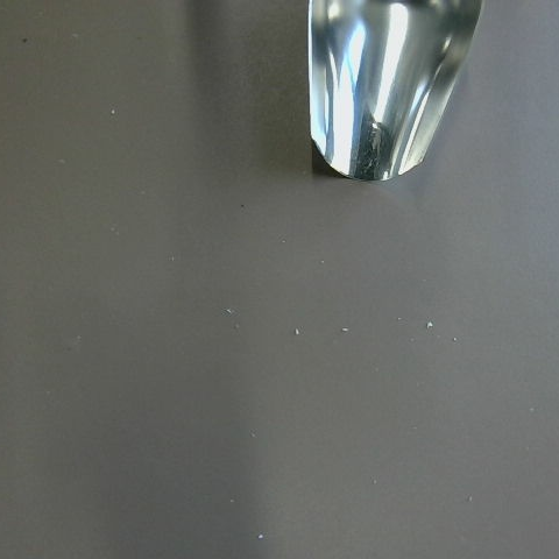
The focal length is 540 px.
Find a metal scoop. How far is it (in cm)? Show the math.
Location: (384, 57)
Edge pixels: (310, 90), (451, 90)
Span in pixels = 451 - 310 = 141 px
Physical span: about 8.2 cm
Distance from the camera = focal length * physical span / span in pixels = 540 * 8.2 / 141 = 31.4 cm
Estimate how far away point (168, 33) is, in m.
0.334
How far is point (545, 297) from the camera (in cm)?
33.3
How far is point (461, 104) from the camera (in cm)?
33.9
